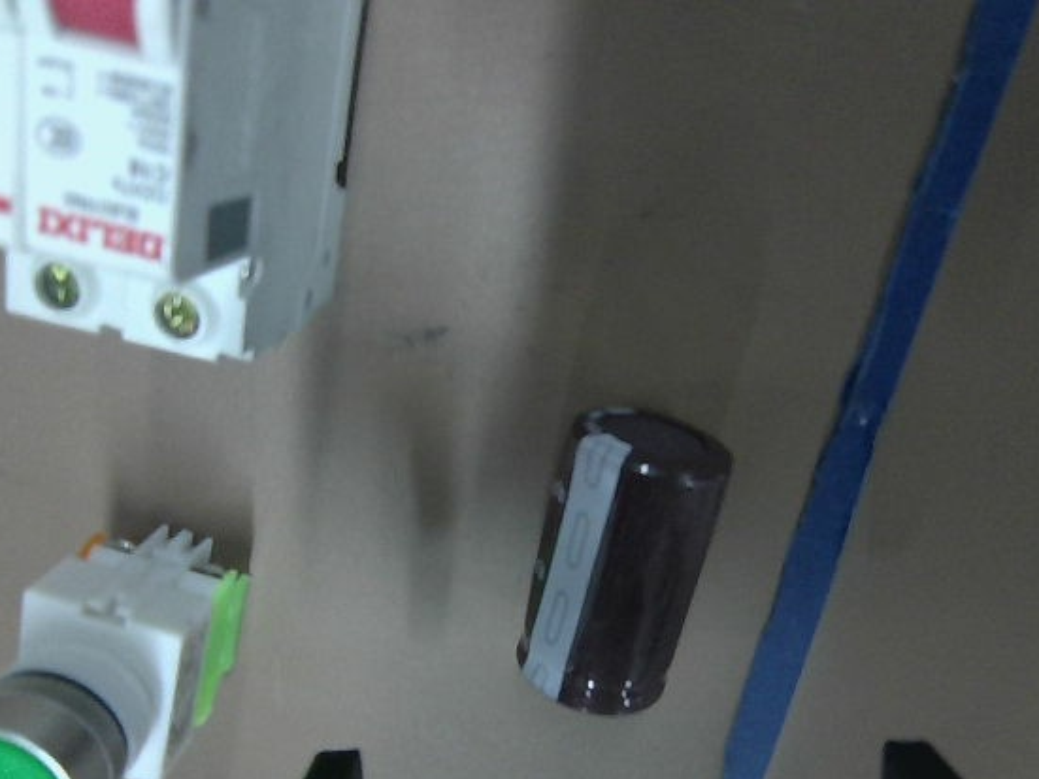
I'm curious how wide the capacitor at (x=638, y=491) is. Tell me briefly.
Edge to edge, the capacitor at (x=638, y=491) spans 0.029 m.
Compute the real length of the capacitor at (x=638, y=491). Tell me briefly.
Along its longest axis, the capacitor at (x=638, y=491) measures 0.058 m.
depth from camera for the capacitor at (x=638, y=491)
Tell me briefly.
The capacitor at (x=638, y=491) has a depth from the camera of 0.149 m.
